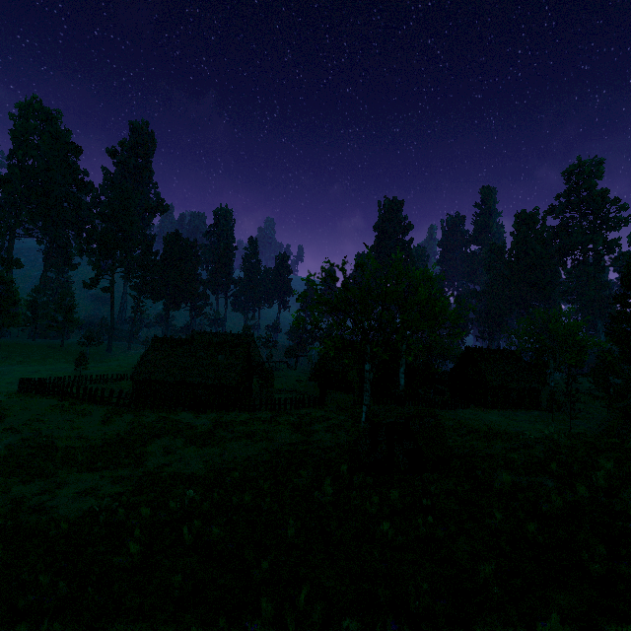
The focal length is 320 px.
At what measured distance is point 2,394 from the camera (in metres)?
26.5

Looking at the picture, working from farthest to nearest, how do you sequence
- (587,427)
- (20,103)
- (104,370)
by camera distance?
(20,103), (104,370), (587,427)

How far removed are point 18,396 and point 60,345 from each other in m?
47.4

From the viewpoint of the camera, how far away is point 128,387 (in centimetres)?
4259

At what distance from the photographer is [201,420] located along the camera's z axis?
81.6 ft

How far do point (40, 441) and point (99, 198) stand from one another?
258ft

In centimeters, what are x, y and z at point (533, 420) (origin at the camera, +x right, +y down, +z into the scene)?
(2514, 1209, 3631)

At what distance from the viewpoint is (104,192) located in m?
77.9

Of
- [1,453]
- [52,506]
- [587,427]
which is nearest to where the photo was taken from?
[52,506]

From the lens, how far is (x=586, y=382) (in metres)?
68.9

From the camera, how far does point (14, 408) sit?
2125 cm

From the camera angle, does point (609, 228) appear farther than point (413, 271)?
Yes

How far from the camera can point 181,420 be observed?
2439 cm

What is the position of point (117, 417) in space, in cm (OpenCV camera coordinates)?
(-1446, 746, 2308)

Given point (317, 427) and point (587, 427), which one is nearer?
point (317, 427)

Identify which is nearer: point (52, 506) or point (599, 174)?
point (52, 506)

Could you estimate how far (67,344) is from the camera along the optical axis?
64.8m

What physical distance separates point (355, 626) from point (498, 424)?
1402 inches

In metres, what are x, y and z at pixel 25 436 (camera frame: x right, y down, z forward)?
(-16.62, 6.91, 18.06)

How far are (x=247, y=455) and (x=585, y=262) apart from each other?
3716 inches

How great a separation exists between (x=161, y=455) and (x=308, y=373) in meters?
52.6

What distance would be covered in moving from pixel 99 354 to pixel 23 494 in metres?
60.6

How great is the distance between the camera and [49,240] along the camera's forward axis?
72000 mm
